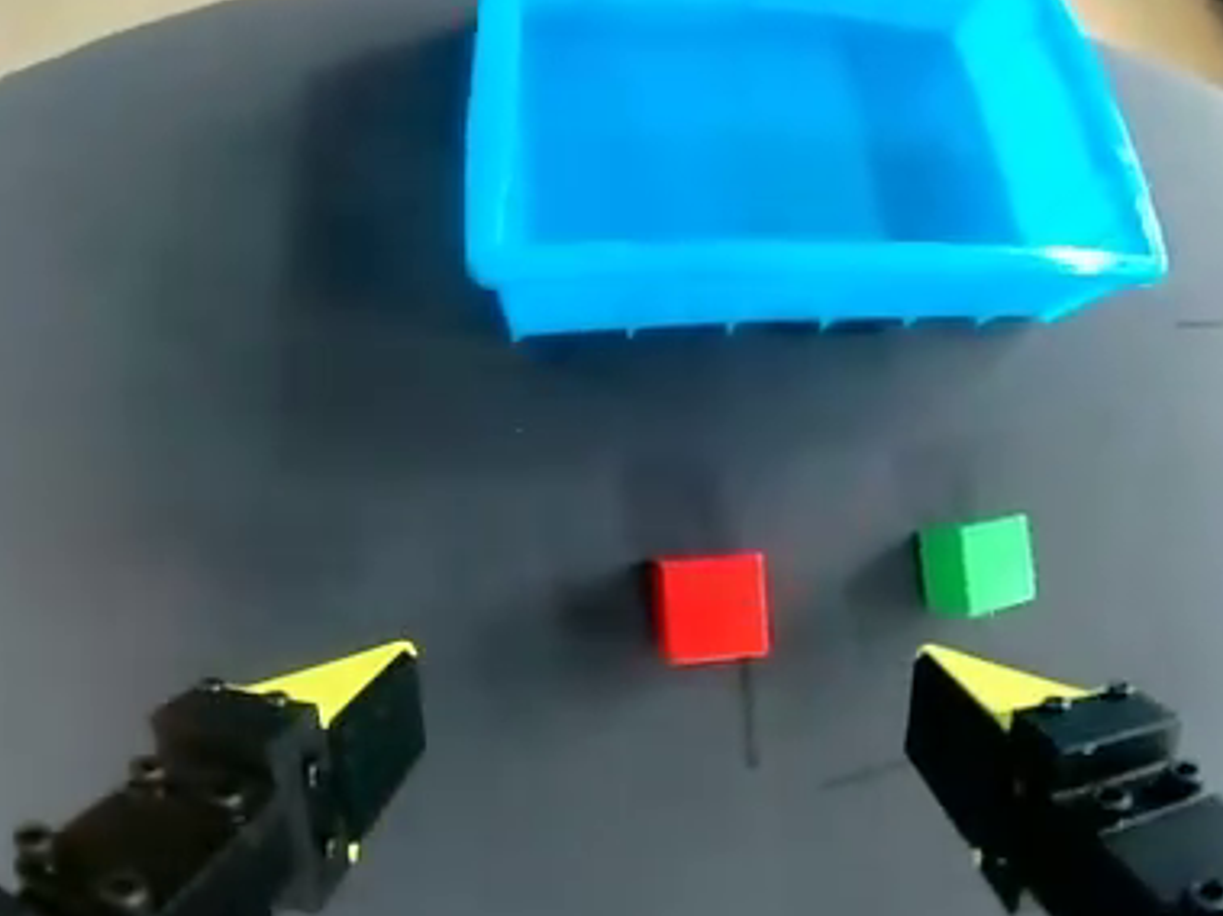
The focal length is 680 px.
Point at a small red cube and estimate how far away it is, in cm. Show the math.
Position in the image: (714, 601)
Endpoints: (658, 613), (767, 604)
Apparent span = √((767 − 658)² + (613 − 604)²) = 109 px
Actual span ≈ 3.2 cm
Distance = focal length × actual span / apparent span = 680 × 3.2 / 109 = 20.0 cm
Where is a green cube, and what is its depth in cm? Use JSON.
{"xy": [972, 562], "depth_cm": 19.7}
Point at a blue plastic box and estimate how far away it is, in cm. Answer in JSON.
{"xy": [766, 101], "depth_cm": 25.3}
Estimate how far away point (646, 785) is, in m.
0.197
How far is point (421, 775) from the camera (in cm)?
18.6
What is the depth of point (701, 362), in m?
0.230
